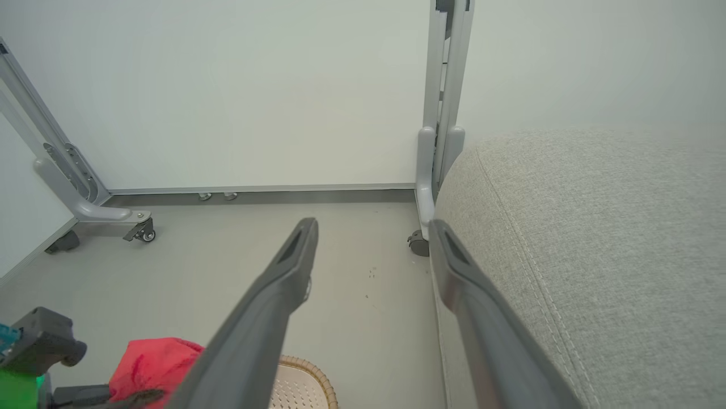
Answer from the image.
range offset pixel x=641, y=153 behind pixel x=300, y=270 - 8 inches
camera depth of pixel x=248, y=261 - 27 inches
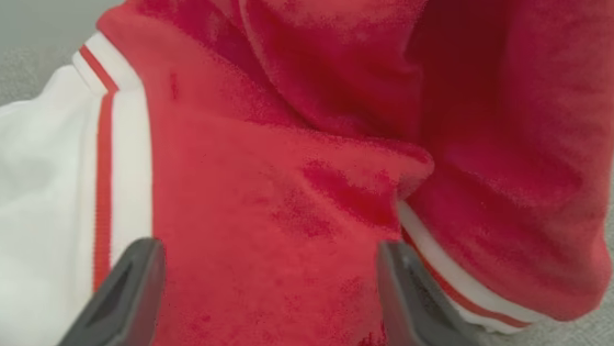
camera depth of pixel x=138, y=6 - 7 inches
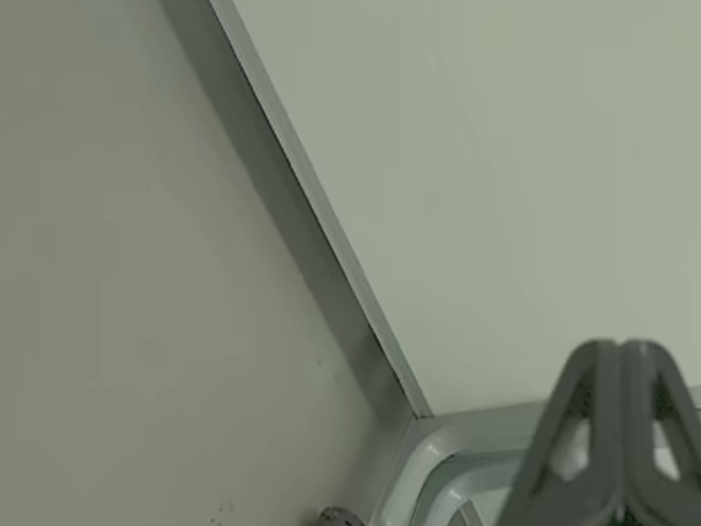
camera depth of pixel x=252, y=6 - 32 inches
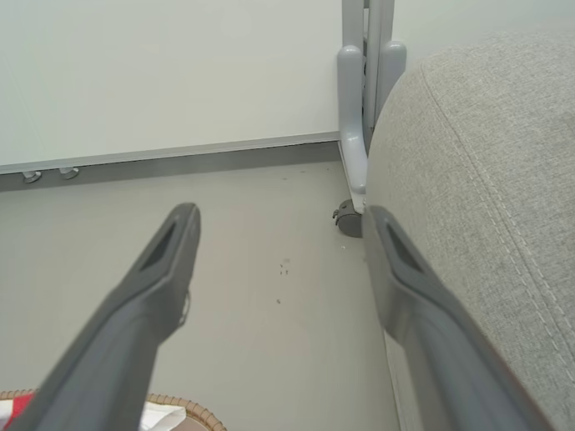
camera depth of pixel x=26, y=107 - 27 inches
